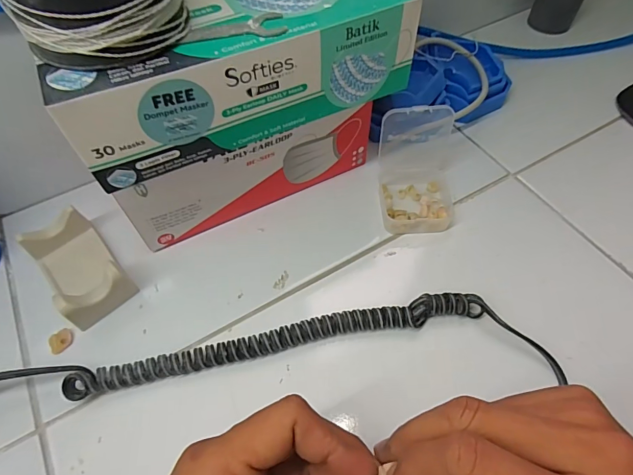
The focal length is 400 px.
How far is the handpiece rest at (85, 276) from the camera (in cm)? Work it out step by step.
Endpoints: (45, 227), (108, 315)
Actual size ~ 7.9 cm
Size in the image = sqrt((108 - 45)**2 + (315 - 227)**2) = 108 px
Depth = focal length * actual size / size in the image = 400 * 7.9 / 108 = 29.3 cm
